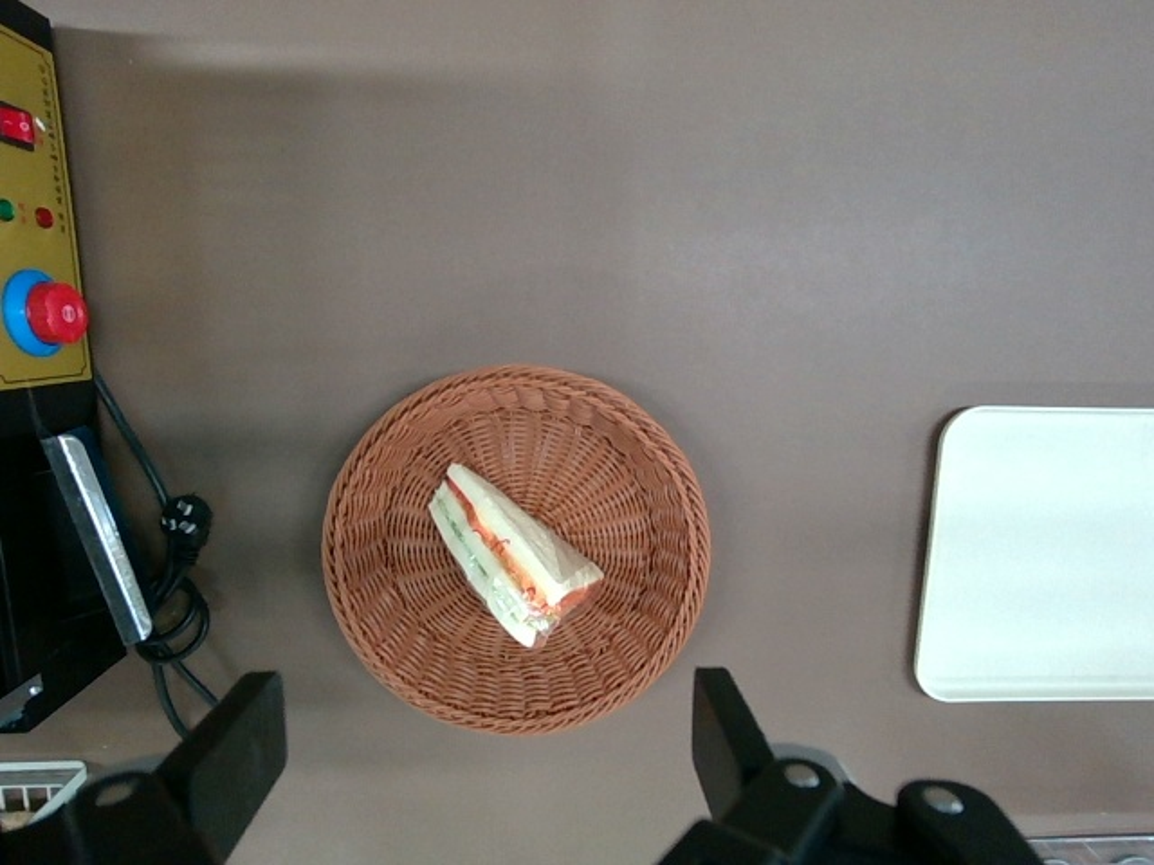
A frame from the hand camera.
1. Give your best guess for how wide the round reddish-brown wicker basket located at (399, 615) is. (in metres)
0.295m.
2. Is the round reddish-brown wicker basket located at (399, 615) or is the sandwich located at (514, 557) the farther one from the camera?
The round reddish-brown wicker basket.
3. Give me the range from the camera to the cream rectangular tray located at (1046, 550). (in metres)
0.607m.
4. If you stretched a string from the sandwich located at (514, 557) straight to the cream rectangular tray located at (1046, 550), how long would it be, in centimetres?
46.9cm.
